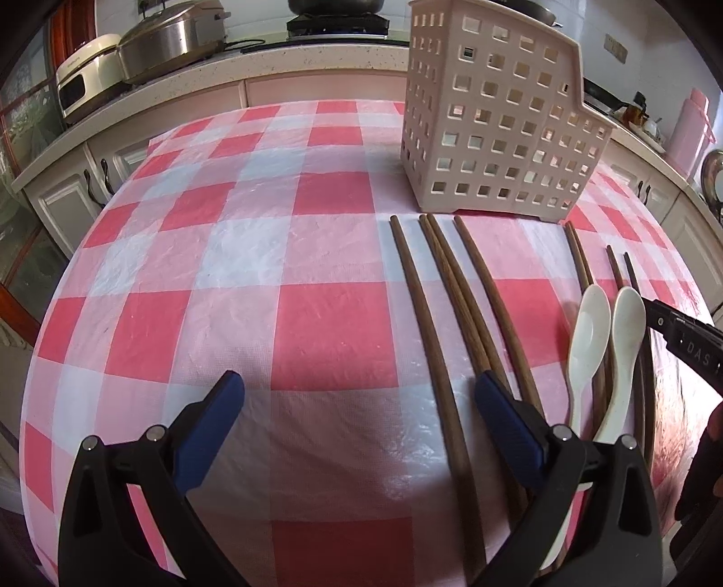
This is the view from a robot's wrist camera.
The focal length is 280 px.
Give me the range from the camera to the surface at (163, 438). I need it in m. Just the number. -> 0.061
Give me the range from the camera to the chopsticks at (427, 325). I need it in m. Just the number. -> 0.135
Give me the range from the camera to the perforated caddy at (493, 122). I need it in m. Just the number. -> 0.126
Give me the range from the camera to the surface at (495, 135). I need it in m. Just the number. -> 0.133
Give me the range from the camera to the surface at (406, 452). I need it in m. Just the number. -> 0.102
